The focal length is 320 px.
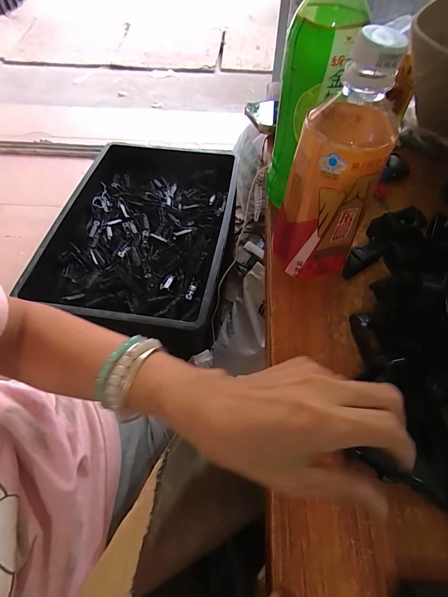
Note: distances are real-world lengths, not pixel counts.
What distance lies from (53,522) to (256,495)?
0.177 meters

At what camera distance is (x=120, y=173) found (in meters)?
0.960

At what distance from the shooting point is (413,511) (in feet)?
0.695

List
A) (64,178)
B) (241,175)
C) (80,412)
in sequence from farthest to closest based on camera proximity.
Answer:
1. (64,178)
2. (241,175)
3. (80,412)

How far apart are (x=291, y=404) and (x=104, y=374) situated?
0.136 meters

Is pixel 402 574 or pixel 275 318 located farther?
pixel 275 318

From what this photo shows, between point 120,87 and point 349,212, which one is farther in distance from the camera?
point 120,87

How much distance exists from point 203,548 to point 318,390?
0.220 meters

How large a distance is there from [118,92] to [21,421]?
1.999 m

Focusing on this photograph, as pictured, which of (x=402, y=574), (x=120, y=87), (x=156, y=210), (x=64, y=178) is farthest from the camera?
(x=120, y=87)

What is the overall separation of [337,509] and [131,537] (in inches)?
5.64

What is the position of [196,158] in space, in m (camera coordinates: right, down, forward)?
(-0.080, -0.408, 0.923)

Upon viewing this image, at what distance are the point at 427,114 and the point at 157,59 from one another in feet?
6.915

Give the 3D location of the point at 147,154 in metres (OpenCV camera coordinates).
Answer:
(-0.227, -0.429, 0.945)

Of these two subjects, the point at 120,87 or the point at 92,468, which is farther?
the point at 120,87

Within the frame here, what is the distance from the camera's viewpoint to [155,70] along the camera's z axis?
194.1 cm

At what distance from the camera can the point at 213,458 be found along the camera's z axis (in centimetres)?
18.2

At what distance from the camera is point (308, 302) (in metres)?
0.302

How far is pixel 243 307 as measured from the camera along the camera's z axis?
0.833 metres

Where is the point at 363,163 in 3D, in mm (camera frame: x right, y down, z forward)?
(92, -89, 208)

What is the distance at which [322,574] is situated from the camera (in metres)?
0.194

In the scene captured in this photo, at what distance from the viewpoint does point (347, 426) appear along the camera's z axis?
0.512ft

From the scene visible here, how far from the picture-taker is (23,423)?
11.98 inches
